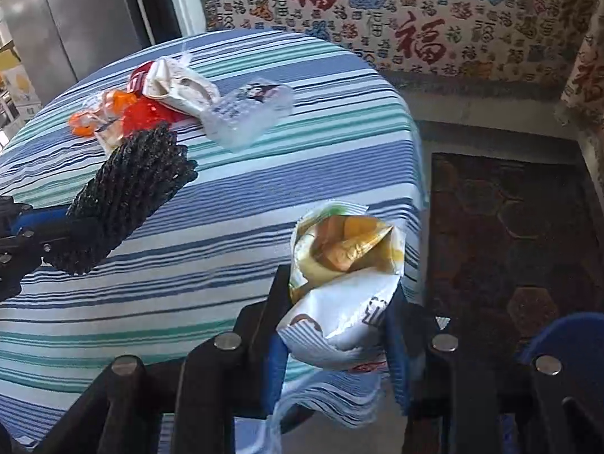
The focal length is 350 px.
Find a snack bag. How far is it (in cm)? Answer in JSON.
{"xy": [345, 255], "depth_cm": 10.7}
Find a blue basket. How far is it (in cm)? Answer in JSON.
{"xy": [593, 344], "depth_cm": 37.7}
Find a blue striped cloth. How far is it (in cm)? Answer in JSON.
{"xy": [204, 257], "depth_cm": 24.5}
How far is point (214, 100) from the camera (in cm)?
36.2
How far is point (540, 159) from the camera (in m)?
0.887
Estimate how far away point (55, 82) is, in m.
0.986
